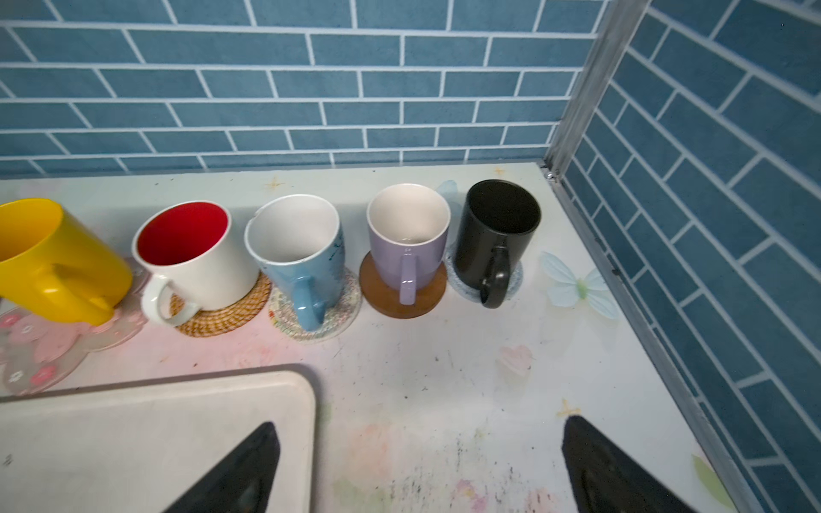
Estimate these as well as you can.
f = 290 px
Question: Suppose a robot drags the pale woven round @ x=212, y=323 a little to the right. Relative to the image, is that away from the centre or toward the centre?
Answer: Toward the centre

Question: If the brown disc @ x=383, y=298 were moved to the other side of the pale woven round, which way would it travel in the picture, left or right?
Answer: Left

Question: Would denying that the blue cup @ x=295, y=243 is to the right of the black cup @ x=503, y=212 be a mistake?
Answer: No

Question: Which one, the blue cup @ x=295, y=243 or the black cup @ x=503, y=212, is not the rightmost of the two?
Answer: The blue cup

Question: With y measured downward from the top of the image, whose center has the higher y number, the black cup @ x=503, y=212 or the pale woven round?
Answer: The pale woven round

